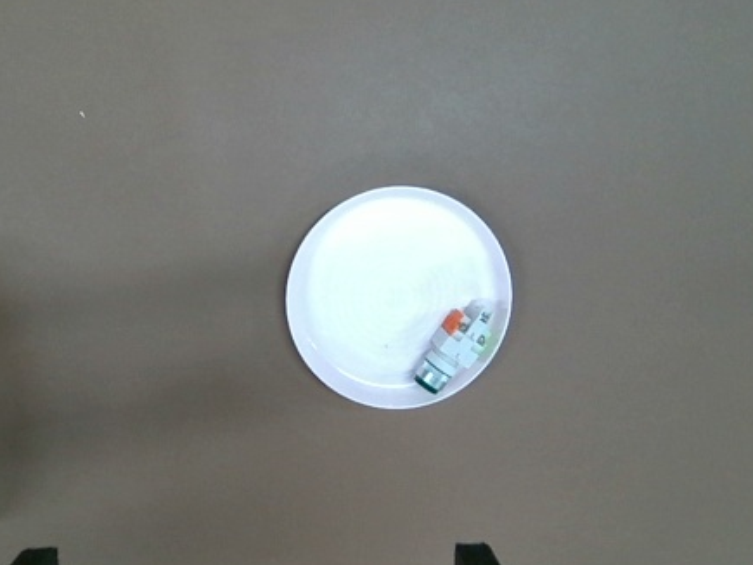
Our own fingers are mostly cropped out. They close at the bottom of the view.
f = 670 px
Prompt: The white plate at x=367, y=305, relative to the gripper: left side or right side? Return JSON.
Response: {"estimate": "right"}

Prompt: What's the remaining forward stroke to the white plate at x=367, y=305 (millimetres)? Return JSON.
Response: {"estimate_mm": 406}

